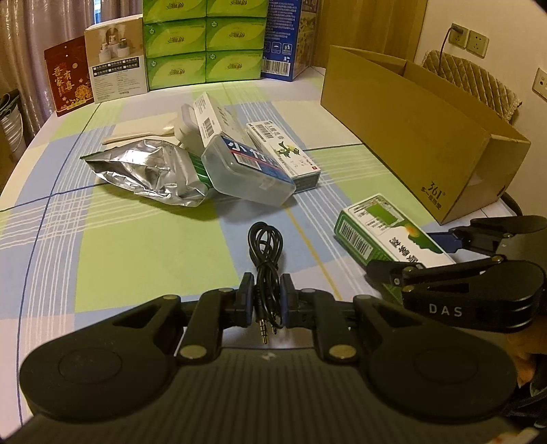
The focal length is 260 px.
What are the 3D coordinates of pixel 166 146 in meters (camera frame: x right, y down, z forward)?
(-0.110, -0.077, 0.251)

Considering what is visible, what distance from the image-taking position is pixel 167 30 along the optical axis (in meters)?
0.39

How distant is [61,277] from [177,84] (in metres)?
0.47

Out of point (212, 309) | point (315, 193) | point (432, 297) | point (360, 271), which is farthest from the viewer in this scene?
point (315, 193)

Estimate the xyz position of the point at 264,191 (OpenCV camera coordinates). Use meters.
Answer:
(-0.004, -0.024, 0.229)

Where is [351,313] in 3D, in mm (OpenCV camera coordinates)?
(33, 38, 92)

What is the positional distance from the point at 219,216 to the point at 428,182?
0.809 ft

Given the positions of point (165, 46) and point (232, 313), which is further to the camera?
point (165, 46)

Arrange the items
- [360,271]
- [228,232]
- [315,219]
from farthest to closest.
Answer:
1. [315,219]
2. [228,232]
3. [360,271]

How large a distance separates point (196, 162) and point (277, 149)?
0.10 m

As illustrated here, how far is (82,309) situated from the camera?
159 mm

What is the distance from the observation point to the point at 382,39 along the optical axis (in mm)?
687

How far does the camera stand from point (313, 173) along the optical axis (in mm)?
269

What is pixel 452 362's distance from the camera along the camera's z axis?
1.78 inches

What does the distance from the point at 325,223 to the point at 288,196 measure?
0.149 feet

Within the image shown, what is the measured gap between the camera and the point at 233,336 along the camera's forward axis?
16.5 centimetres

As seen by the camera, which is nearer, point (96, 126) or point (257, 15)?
point (96, 126)

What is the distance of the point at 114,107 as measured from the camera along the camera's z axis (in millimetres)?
420

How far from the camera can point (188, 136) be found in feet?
0.89

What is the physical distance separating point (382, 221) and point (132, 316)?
7.69 inches

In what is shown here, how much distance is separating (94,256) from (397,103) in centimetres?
38.8

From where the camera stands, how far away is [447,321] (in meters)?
0.10

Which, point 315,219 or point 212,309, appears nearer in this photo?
point 212,309
